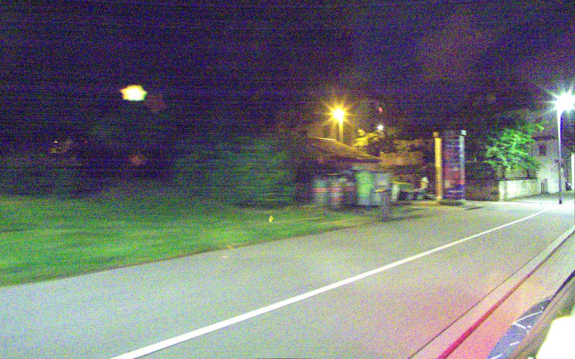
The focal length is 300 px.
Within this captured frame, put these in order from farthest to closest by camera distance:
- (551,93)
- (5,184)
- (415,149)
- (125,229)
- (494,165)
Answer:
(551,93) > (415,149) > (494,165) > (5,184) > (125,229)

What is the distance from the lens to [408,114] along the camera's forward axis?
2761cm

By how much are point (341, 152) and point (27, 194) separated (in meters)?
15.2

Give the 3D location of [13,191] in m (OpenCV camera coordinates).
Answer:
(-9.99, 0.56, 11.02)

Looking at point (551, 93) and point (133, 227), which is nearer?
point (133, 227)

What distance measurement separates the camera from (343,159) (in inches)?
707

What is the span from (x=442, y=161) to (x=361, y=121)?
19954 millimetres

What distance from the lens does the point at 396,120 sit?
2887 cm

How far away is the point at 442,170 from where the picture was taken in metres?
17.3

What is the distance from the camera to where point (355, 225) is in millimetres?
9276

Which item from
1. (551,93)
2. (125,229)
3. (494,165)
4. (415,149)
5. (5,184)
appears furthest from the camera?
(551,93)

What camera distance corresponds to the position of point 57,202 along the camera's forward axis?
10.8m

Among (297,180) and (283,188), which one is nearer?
(283,188)

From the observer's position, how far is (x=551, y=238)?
23.9ft

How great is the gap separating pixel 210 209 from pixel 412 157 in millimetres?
19661

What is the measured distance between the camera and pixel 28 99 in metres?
11.0

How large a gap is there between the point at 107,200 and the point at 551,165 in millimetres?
40038

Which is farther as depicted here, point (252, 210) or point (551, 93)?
point (551, 93)

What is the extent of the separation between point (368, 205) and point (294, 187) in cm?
516

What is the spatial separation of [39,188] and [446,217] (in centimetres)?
1564

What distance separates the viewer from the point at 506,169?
20388mm

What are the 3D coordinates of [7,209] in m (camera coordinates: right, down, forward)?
(-8.71, 1.00, 9.36)

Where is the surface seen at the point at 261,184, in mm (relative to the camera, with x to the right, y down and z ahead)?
(-879, 334, 11792)
